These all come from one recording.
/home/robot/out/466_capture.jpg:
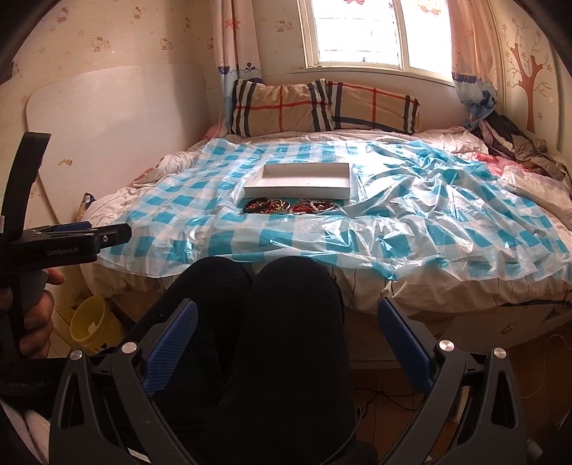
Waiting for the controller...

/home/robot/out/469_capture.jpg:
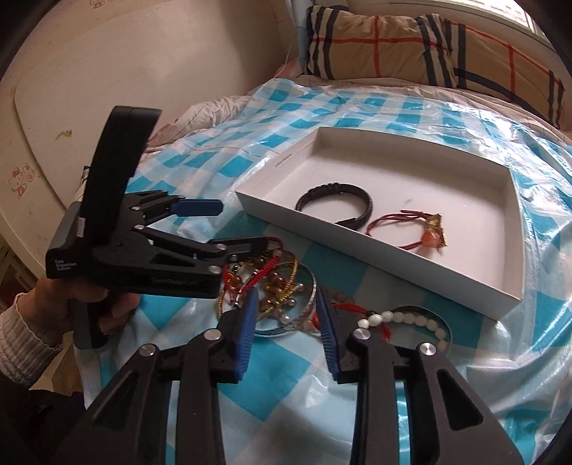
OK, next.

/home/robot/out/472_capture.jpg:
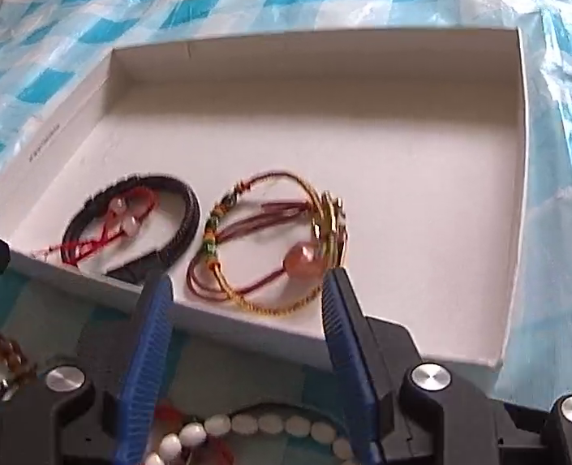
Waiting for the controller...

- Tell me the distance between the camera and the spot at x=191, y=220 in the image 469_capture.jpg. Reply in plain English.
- Relative to the camera, the spot at x=191, y=220 in the image 469_capture.jpg sits at a depth of 26.0 cm.
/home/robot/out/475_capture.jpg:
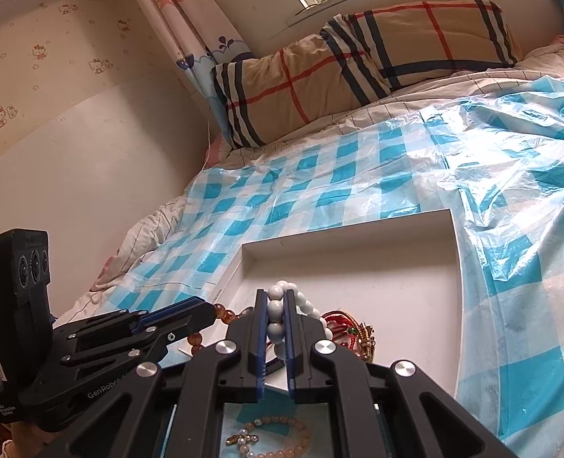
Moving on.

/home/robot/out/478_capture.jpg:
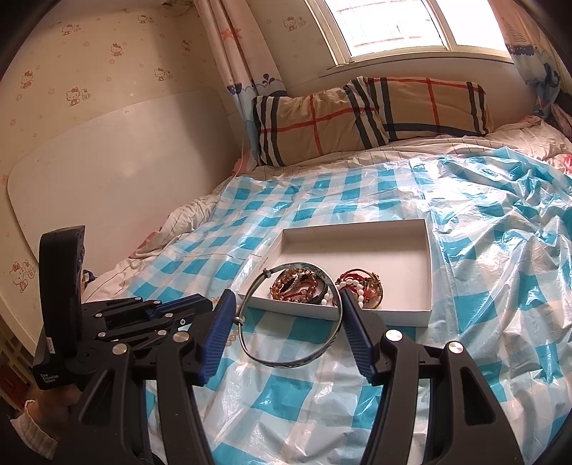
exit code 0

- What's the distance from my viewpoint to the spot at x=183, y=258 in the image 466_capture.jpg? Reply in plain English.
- The distance between the lens and the spot at x=183, y=258 in the image 466_capture.jpg is 42.3 cm.
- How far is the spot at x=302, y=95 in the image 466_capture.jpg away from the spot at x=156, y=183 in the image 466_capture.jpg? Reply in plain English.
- The distance of the spot at x=302, y=95 in the image 466_capture.jpg from the spot at x=156, y=183 in the image 466_capture.jpg is about 95.4 cm.
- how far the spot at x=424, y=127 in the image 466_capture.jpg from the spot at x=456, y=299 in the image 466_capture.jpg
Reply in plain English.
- The real-world distance between the spot at x=424, y=127 in the image 466_capture.jpg and the spot at x=456, y=299 in the image 466_capture.jpg is approximately 134.8 cm.
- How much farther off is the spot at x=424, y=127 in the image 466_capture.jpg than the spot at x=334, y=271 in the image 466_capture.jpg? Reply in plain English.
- The camera's distance to the spot at x=424, y=127 in the image 466_capture.jpg is greater than its distance to the spot at x=334, y=271 in the image 466_capture.jpg by 78.4 cm.
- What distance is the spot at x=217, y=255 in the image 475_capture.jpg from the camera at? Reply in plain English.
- The spot at x=217, y=255 in the image 475_capture.jpg lies at roughly 48.5 cm from the camera.
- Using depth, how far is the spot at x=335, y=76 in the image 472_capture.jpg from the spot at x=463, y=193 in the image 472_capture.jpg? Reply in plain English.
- The real-world distance between the spot at x=335, y=76 in the image 472_capture.jpg and the spot at x=463, y=193 in the image 472_capture.jpg is approximately 11.8 cm.
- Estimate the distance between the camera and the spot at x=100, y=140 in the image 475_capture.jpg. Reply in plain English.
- The range from the camera to the spot at x=100, y=140 in the image 475_capture.jpg is 79.0 cm.
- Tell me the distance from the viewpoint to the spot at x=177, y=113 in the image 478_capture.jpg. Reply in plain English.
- The range from the camera to the spot at x=177, y=113 in the image 478_capture.jpg is 94.0 cm.
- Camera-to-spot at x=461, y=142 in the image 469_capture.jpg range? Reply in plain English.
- The spot at x=461, y=142 in the image 469_capture.jpg appears at a camera distance of 26.7 cm.
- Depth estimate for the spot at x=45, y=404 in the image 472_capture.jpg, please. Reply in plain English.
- From the lens, the spot at x=45, y=404 in the image 472_capture.jpg is about 6.9 cm away.
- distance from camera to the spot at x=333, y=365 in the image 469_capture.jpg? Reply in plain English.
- The camera is separated from the spot at x=333, y=365 in the image 469_capture.jpg by 7.1 cm.
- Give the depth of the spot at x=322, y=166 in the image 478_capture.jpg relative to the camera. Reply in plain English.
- The spot at x=322, y=166 in the image 478_capture.jpg appears at a camera distance of 88.8 cm.
